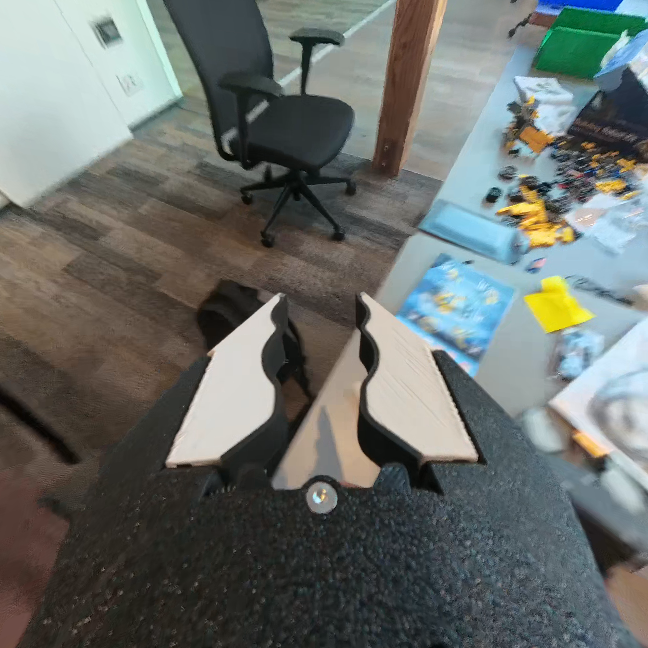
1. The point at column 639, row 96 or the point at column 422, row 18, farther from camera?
point at column 422, row 18
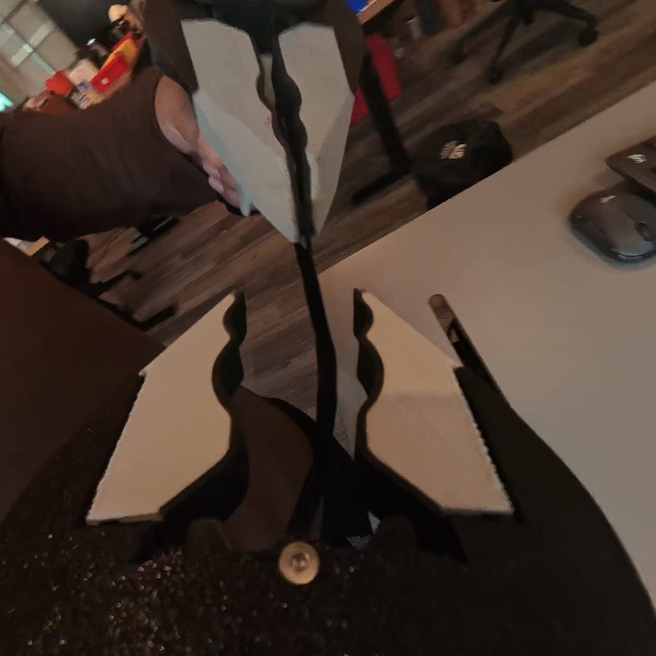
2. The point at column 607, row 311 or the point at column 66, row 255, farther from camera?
point at column 66, row 255
